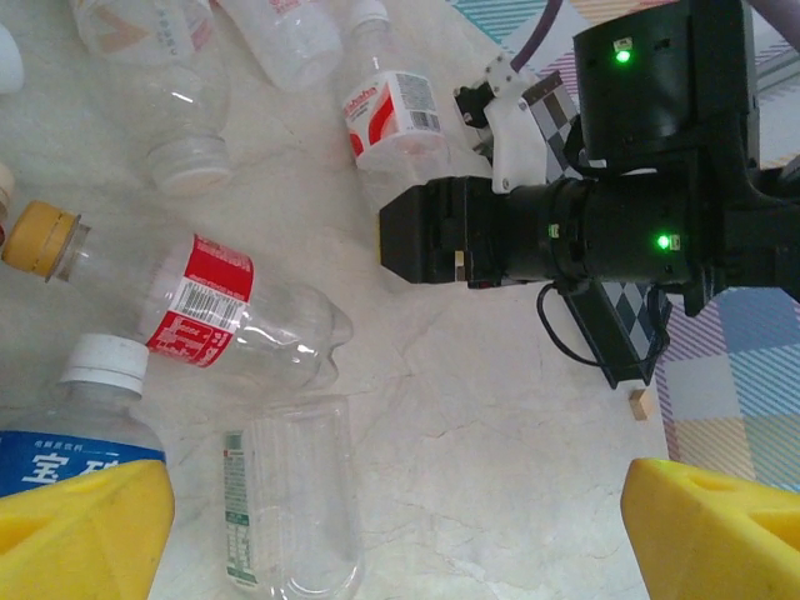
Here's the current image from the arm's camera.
[request] Looking at this image, if the gripper moves 5 cm forward, will the fingertips stop short of the yellow-cap bottle near (200, 313)?
[reply] Yes
[request] The yellow-cap bottle near (200, 313) is the target. Which way does the red-and-white bottle near (394, 119) have to move in the image to reach it, right or left?
[reply] Left
[request] Is the red-and-white bottle near (394, 119) positioned on the right or on the left of the V-logo bottle near (125, 26), as seen in the image?
[reply] Right
[request] Is the blue-label bottle near (88, 419) at a smaller or larger distance from the camera than the red-and-white bottle near (394, 119)? Say closer or farther.
[reply] Closer
